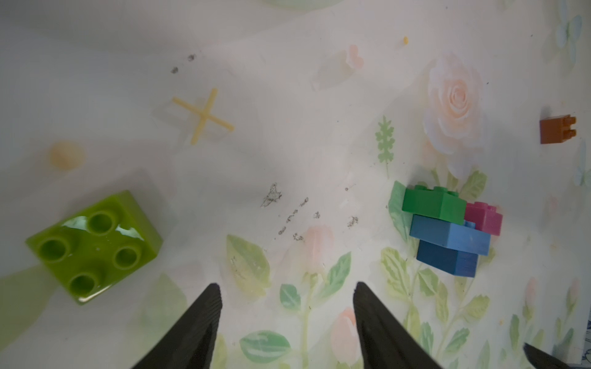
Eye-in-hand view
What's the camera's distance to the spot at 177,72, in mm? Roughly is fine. Roughly 112 millimeters
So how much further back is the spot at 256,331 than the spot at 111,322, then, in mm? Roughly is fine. Roughly 31 millimeters
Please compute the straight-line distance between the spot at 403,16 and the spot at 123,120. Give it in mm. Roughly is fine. Roughly 222 millimeters
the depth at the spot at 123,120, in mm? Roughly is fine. Roughly 103 millimeters
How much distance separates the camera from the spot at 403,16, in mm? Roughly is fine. Roughly 179 millimeters
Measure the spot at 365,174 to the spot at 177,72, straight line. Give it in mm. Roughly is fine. Roughly 143 millimeters
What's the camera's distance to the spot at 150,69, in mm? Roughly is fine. Roughly 107 millimeters
